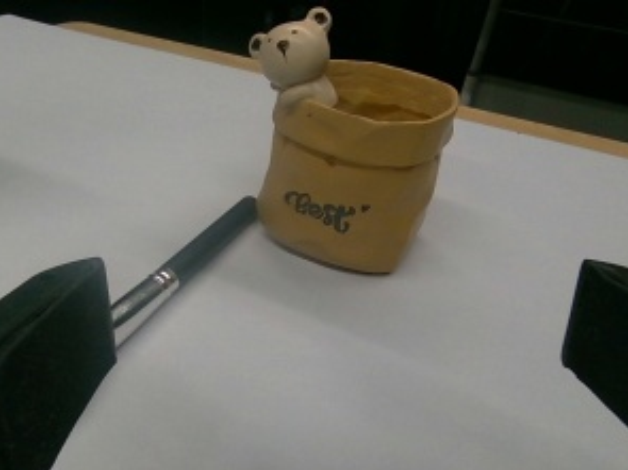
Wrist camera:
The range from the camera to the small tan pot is 186 millimeters.
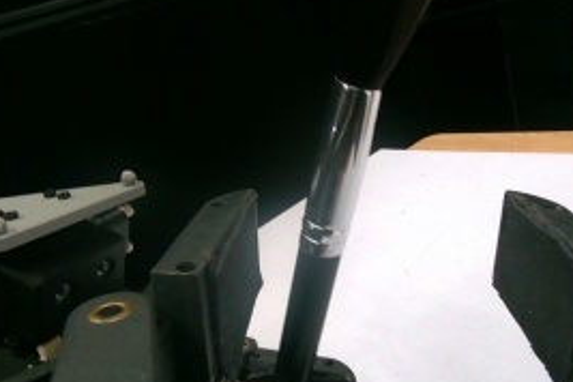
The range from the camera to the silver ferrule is 110 millimeters.
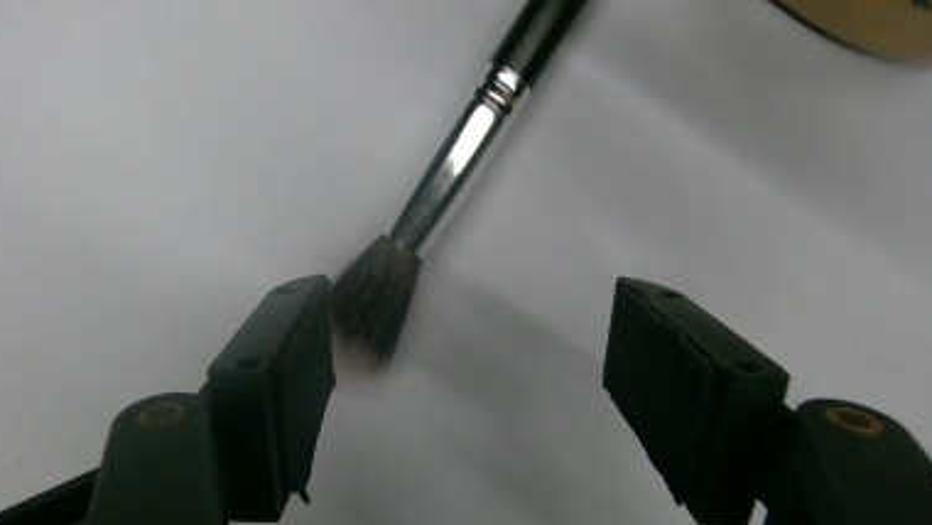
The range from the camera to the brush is 127 millimeters.
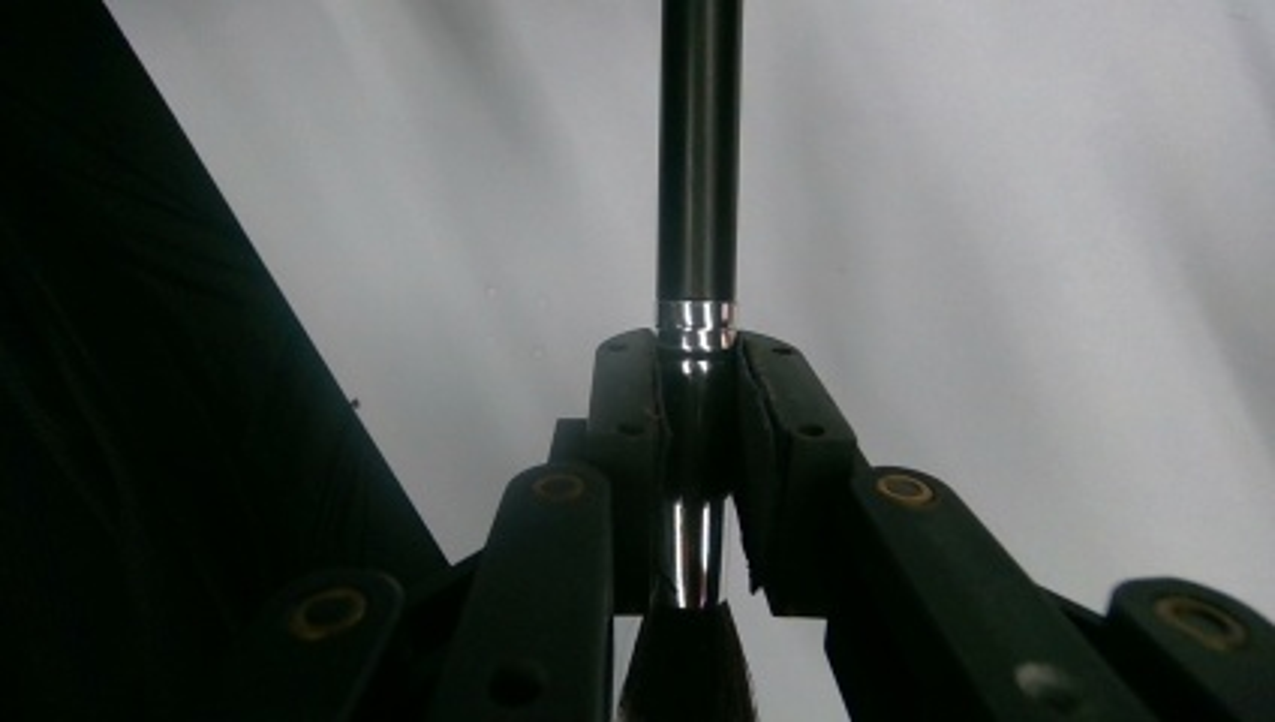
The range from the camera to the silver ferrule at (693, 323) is 86 millimeters.
